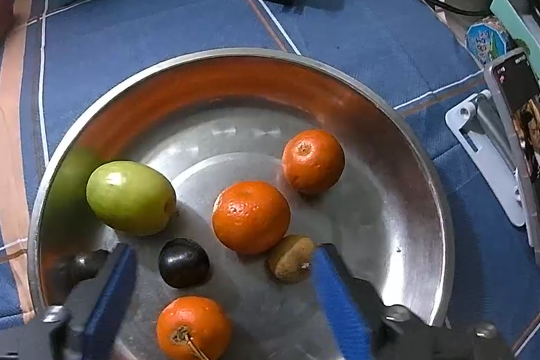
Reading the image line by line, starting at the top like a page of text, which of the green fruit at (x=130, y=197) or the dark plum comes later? The dark plum
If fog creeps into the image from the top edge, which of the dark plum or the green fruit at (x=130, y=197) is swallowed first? The green fruit
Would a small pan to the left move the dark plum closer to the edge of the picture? No
